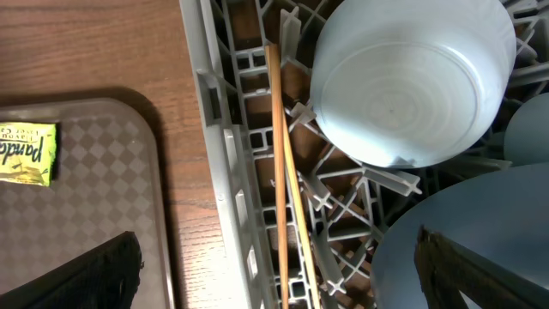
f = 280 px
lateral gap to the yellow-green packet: left 22.1 cm
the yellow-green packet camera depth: 24.9 cm
